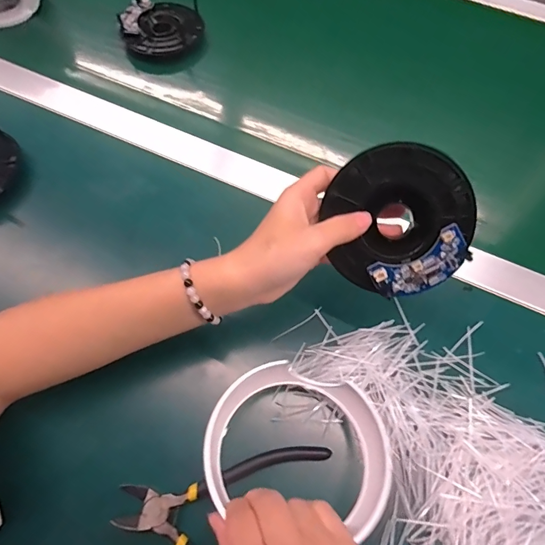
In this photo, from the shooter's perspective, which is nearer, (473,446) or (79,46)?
(473,446)

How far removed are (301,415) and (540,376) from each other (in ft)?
0.669

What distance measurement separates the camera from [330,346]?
33.3 centimetres

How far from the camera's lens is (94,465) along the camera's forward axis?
0.960 ft

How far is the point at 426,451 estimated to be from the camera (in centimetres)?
29.9

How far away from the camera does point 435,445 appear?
0.987 ft

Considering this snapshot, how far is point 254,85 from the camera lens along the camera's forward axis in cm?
133.3

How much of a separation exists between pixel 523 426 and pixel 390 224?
0.629 ft

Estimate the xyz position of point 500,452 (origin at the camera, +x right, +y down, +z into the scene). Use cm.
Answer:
(17.2, 13.6, 29.8)

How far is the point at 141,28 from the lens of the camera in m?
0.497

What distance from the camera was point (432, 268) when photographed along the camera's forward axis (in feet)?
0.883

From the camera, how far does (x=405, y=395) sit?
31.7 cm

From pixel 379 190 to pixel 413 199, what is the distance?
0.079 feet

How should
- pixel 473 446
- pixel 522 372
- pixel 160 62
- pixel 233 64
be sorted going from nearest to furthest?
pixel 473 446, pixel 522 372, pixel 160 62, pixel 233 64

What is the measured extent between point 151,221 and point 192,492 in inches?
9.55

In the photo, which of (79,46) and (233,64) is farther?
(233,64)

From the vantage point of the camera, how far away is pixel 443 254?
0.266m

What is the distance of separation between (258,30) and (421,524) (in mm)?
1301

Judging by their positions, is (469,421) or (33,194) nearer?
(469,421)

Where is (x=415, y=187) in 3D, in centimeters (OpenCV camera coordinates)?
(9.7, -5.8, 26.6)

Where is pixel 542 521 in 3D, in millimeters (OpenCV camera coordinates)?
(192, 177, 280)

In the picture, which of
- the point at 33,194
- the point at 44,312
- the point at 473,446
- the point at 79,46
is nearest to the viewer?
the point at 44,312

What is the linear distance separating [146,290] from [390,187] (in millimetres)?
180
